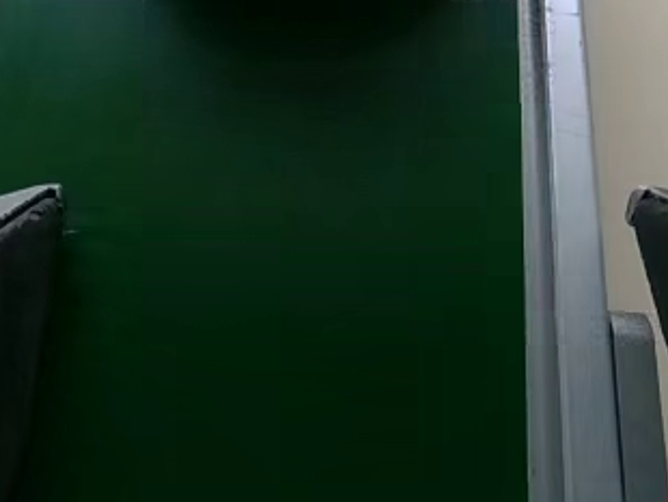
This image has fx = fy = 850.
Is point x=59, y=24 located more distant from the camera compared to point x=235, y=472? yep
Tell me how far into the scene the green belt located at x=281, y=304 sits, measured from the camera. Report lengths in centimetres. 10.1
Please compute the straight-line distance between the green belt located at x=281, y=304 and point x=238, y=216. Report lengths in centimetres. 1.4
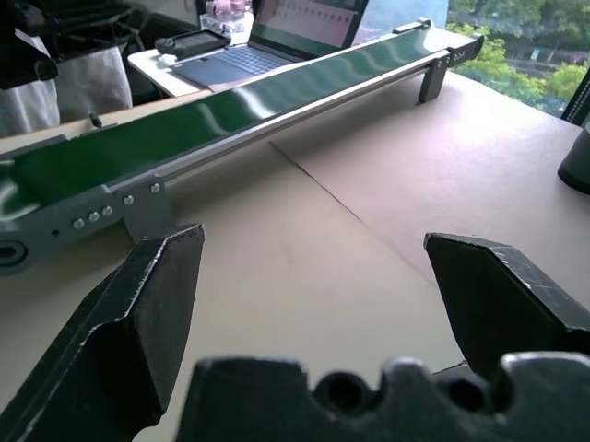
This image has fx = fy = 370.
Is point x=391, y=115 located more distant from the camera compared to point x=395, y=192? yep
Tell me how far into the scene point x=373, y=75 sits, measured from the camera. Report lengths in centimetres. 41.2
Please compute the straight-line distance between point x=158, y=276 and point x=532, y=329. Report lengths in centimetres. 6.8
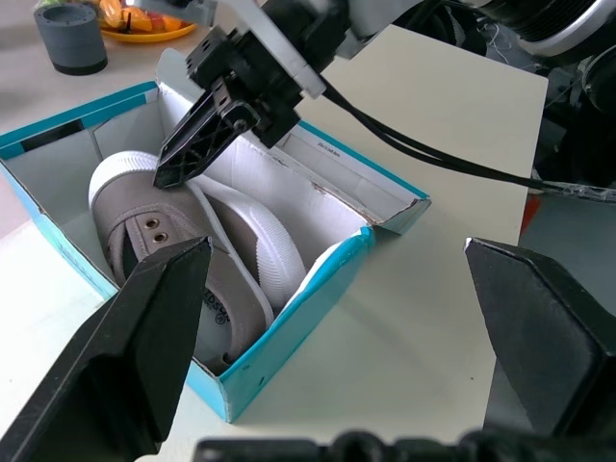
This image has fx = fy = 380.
Is point x=480, y=276 located more distant from the camera compared to the shoes located at x=239, y=287? nope
Tell me how far into the scene point x=293, y=209 sits, measured from the camera. Report lengths in centimetres. 26.5
Please compute the straight-line distance between point x=111, y=104 and the shoes located at x=239, y=287. Report lengths in centimetres. 17.3
